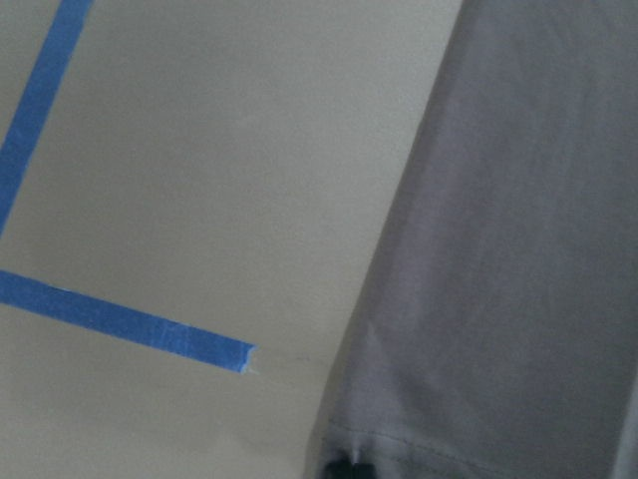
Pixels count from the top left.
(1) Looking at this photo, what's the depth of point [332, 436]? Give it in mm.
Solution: About 160 mm
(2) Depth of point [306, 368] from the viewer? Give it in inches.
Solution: About 6.3 in
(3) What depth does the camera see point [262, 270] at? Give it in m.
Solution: About 0.161 m
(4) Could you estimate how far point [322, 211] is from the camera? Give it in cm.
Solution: About 16.5 cm
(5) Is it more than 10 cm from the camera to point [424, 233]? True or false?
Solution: True
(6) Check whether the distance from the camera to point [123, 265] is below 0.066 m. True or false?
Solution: False
